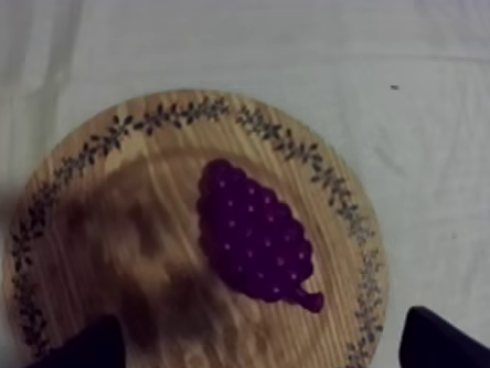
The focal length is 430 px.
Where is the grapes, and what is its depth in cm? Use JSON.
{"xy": [254, 234], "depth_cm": 37.2}
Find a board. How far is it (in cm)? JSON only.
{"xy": [94, 256], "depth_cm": 35.0}
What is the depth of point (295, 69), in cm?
40.8
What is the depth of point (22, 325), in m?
0.327
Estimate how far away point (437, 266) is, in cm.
39.3
